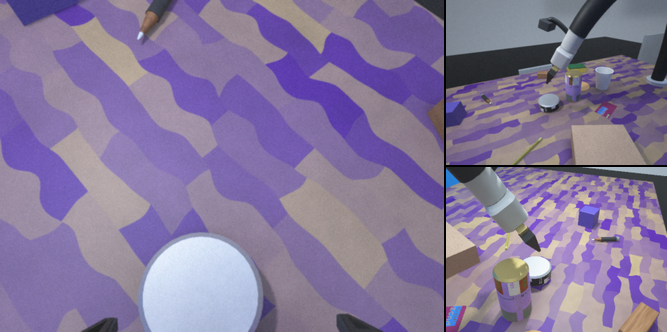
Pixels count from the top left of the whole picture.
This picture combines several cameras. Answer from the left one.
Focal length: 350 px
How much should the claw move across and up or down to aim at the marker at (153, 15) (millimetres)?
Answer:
left 71 / up 183
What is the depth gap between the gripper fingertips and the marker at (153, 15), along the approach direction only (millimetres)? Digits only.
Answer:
234
